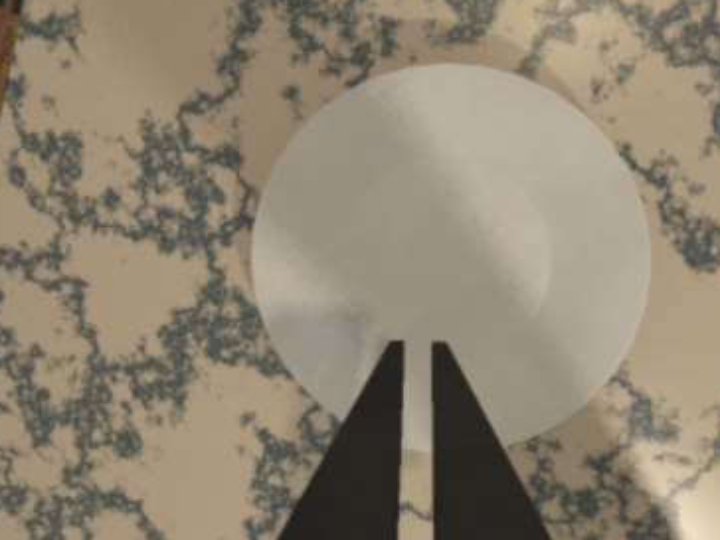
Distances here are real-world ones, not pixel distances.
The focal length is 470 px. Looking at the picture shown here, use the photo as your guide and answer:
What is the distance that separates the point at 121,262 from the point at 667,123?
1.087 ft

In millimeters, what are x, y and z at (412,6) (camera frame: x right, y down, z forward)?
(29, -144, 242)

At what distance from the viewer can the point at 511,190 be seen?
0.25 m

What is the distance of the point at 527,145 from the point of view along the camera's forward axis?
23.6 cm

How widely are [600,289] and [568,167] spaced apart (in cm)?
6.8

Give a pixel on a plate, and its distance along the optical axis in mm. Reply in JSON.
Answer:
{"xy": [453, 246], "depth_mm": 263}

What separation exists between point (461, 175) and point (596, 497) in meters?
0.21

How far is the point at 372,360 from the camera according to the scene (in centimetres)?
28.4

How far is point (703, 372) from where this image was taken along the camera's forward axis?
0.26 metres

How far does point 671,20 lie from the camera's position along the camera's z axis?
21.9 cm

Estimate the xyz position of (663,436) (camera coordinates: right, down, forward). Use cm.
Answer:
(17.8, 9.6, 26.9)

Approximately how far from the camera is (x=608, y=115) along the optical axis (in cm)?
23.5

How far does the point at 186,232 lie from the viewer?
29.7 cm

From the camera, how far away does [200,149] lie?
28.3 centimetres

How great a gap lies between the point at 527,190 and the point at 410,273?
0.08 metres
